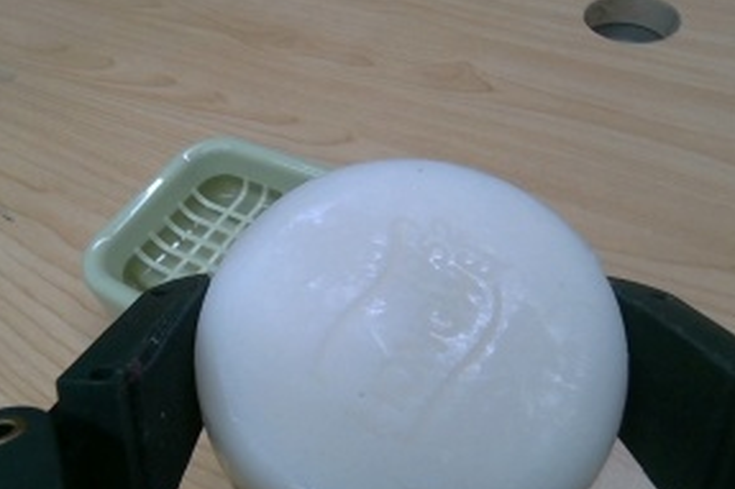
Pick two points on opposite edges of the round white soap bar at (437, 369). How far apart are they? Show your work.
Actual size ~ 6.1 cm
Endpoints: (198, 369), (626, 369)
Size in the image = 626 - 198 = 428 px
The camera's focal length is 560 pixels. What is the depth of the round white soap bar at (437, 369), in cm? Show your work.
Depth = focal length * actual size / size in the image = 560 * 6.1 / 428 = 8.0 cm
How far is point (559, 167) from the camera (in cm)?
24.6
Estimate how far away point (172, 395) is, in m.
0.078
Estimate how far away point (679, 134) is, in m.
0.251
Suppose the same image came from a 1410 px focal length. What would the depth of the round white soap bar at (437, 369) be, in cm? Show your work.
Depth = focal length * actual size / size in the image = 1410 * 6.1 / 428 = 20.1 cm
